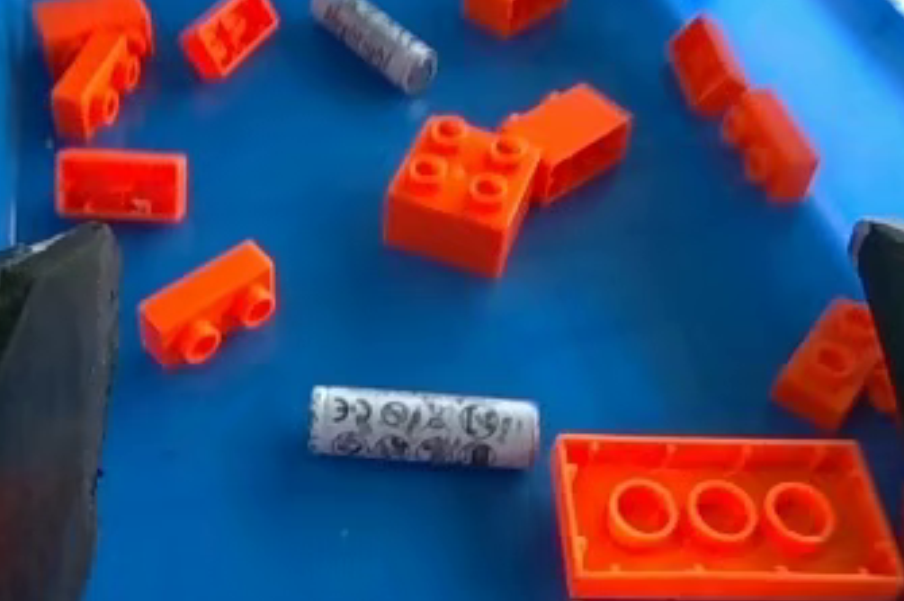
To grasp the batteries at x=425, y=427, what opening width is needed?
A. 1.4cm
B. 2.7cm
A. 1.4cm
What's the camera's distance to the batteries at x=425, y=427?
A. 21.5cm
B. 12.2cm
A. 21.5cm
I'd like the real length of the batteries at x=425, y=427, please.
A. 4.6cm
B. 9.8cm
A. 4.6cm
